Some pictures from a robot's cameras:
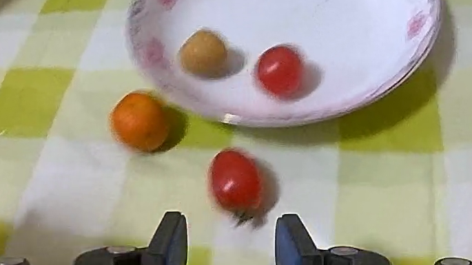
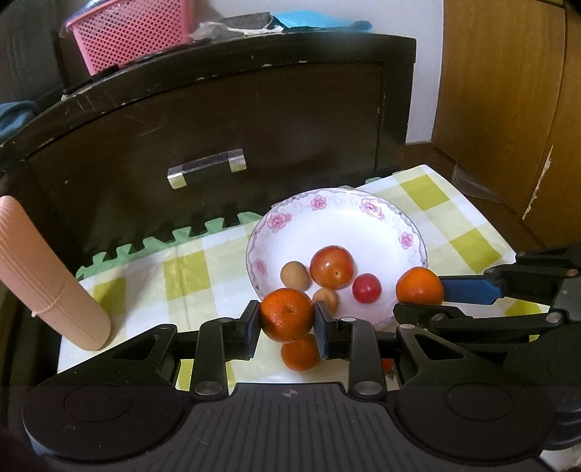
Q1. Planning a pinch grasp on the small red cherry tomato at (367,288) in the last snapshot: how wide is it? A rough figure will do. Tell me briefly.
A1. 3 cm

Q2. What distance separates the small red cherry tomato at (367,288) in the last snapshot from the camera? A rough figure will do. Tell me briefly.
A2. 24 cm.

